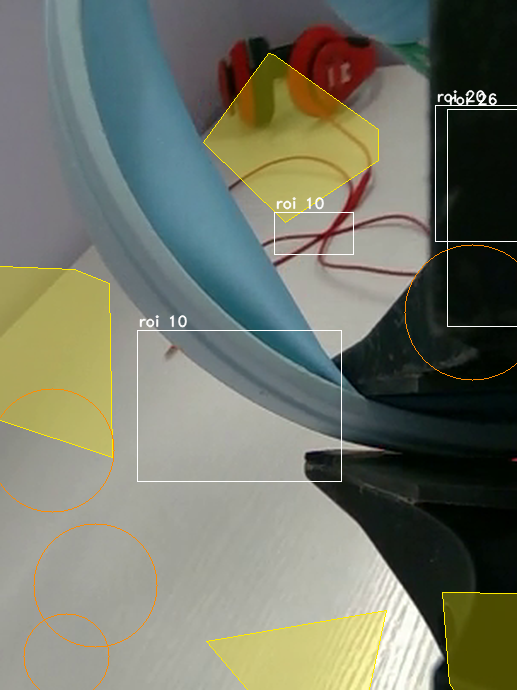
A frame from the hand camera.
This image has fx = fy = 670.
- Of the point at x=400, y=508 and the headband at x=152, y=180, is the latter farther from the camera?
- yes
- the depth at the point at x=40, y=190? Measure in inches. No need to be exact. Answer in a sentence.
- The z-distance from the camera to the point at x=40, y=190 is 24 inches.
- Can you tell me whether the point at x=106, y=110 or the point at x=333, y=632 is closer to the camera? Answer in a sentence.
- The point at x=106, y=110 and the point at x=333, y=632 differ in depth, and the closer of them is the point at x=106, y=110.
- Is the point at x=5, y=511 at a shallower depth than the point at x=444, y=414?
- no
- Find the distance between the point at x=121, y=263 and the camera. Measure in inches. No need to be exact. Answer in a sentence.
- The camera's distance to the point at x=121, y=263 comes out to 4 inches.
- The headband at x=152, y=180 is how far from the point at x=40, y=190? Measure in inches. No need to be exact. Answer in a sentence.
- As the crow flies, the point at x=40, y=190 to the headband at x=152, y=180 is 21 inches.
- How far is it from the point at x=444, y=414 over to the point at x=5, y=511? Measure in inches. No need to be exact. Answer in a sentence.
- Measured in 3D, the distance from the point at x=444, y=414 to the point at x=5, y=511 is 15 inches.
